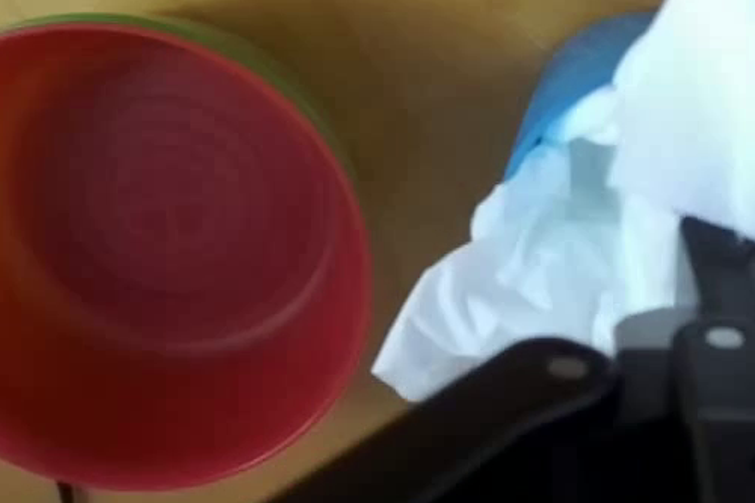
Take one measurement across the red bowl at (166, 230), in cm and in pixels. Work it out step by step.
True size ≈ 11.5 cm
Opposite edges: (106, 23), (106, 490)
Size in pixels = 490 - 23 = 467 px
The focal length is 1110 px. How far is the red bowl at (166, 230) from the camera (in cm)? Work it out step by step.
Depth = focal length · true size / size in pixels = 1110 · 11.5 / 467 = 27.3 cm
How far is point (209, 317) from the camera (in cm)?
30.6
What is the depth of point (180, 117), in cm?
28.7
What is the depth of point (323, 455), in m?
0.337
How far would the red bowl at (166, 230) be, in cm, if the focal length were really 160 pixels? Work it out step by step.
Depth = focal length · true size / size in pixels = 160 · 11.5 / 467 = 3.9 cm
